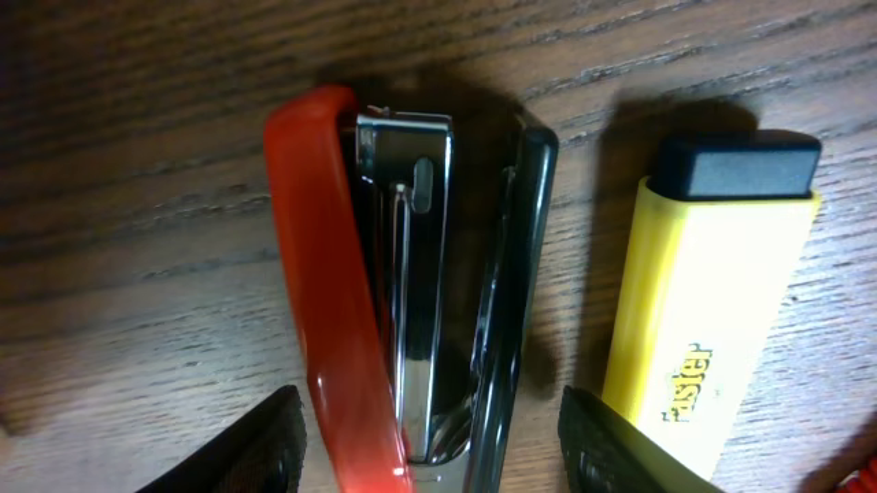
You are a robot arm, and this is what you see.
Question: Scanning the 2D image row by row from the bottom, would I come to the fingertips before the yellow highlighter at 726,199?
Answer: Yes.

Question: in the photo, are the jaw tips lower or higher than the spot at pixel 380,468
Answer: In the photo, the jaw tips appear higher than the spot at pixel 380,468.

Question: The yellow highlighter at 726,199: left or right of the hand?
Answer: Right, that's it.

